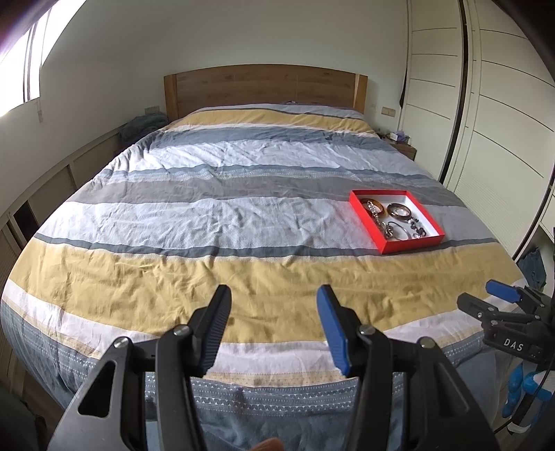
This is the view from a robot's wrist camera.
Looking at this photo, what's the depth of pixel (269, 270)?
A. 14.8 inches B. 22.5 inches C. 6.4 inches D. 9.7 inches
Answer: A
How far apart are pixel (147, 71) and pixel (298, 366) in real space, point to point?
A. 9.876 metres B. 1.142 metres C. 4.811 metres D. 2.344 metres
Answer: D
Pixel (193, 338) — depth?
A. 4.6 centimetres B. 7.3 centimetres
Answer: B
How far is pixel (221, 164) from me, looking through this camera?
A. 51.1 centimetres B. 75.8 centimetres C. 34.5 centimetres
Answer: B
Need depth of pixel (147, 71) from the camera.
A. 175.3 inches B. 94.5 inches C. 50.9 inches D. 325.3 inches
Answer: C
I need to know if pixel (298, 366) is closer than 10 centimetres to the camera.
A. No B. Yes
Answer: A
